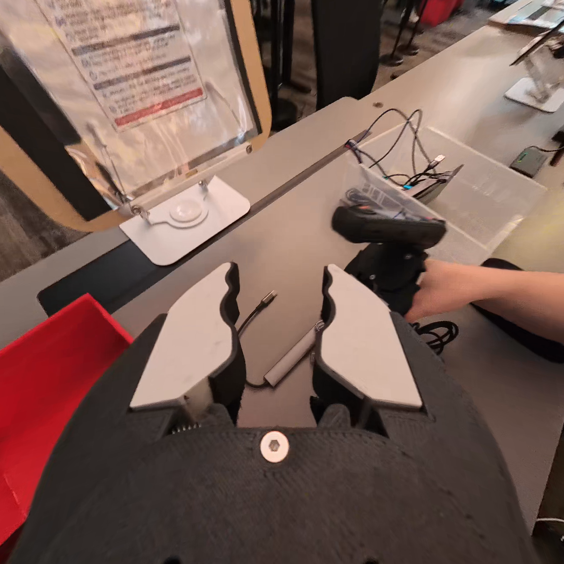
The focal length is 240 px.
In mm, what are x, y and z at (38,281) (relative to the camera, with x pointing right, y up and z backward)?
(-410, 0, -398)

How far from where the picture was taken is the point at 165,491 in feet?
0.144

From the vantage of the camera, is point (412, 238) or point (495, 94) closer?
point (412, 238)

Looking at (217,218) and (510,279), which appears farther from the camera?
(217,218)

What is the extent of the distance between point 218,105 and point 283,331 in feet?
1.112

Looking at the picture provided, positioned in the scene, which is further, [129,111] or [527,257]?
[527,257]

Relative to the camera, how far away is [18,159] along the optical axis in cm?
23.0

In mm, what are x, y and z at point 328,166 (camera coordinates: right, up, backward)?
(115, 282, -580)

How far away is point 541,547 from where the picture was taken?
291mm

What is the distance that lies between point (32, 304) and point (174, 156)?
1.087ft

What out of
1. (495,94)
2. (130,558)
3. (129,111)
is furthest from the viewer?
(495,94)

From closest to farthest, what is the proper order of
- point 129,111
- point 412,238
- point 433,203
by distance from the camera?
1. point 412,238
2. point 129,111
3. point 433,203

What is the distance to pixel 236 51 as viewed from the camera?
0.319 metres

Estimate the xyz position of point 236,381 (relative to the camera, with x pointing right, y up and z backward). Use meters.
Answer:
(-0.014, -0.031, -0.074)

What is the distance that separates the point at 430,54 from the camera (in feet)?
8.899

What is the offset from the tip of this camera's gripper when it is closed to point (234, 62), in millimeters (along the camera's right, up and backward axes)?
(-64, 291, -179)

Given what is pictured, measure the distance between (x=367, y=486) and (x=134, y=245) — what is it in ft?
1.656

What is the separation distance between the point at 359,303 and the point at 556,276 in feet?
1.138

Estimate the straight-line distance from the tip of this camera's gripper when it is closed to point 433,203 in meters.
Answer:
0.543

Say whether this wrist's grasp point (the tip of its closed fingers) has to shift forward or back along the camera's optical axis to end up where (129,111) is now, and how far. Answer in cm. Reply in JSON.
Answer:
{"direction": "forward", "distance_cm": 12.5}

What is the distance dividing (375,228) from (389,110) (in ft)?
2.500

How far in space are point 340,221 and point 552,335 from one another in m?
0.321

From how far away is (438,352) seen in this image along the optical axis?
0.364 m

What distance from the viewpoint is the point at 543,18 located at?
123.6 cm

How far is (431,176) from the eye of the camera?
475mm

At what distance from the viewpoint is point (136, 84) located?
264 millimetres

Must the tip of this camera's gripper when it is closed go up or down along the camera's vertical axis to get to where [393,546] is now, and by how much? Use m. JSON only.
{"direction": "down", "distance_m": 0.052}
